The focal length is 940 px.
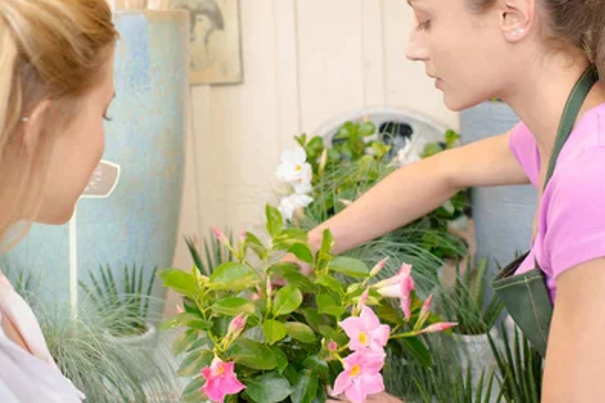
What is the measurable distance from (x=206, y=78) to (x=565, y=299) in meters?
1.63

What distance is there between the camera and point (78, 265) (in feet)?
6.36

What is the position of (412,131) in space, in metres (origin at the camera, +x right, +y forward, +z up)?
(0.29, 2.52, 0.19)

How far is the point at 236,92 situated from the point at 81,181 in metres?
1.71

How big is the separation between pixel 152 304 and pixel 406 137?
0.91 meters

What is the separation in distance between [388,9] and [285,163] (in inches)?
23.9

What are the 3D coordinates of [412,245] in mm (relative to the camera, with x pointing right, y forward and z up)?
(217, 1867, -88)

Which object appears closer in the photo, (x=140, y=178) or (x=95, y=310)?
(x=95, y=310)

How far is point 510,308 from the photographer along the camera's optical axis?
1300mm

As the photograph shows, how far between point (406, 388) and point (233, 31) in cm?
132

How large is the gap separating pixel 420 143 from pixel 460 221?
1.06 ft

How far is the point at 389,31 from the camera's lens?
2527 millimetres

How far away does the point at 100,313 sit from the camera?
1.60 m

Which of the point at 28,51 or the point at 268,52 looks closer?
the point at 28,51

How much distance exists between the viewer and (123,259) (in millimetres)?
1974

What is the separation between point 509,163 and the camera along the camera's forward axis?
1.58m

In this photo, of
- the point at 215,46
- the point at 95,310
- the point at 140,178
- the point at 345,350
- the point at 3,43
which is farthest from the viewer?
the point at 215,46

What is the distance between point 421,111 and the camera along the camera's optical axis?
2.55 meters

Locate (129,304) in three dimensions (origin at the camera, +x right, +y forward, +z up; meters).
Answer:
(-0.31, 1.69, -0.19)

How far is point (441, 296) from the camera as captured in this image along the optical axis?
1.75 m

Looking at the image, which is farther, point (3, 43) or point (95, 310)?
point (95, 310)

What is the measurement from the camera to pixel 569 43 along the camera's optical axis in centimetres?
125

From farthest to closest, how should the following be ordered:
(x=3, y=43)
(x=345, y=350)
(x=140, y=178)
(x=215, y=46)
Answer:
(x=215, y=46), (x=140, y=178), (x=345, y=350), (x=3, y=43)
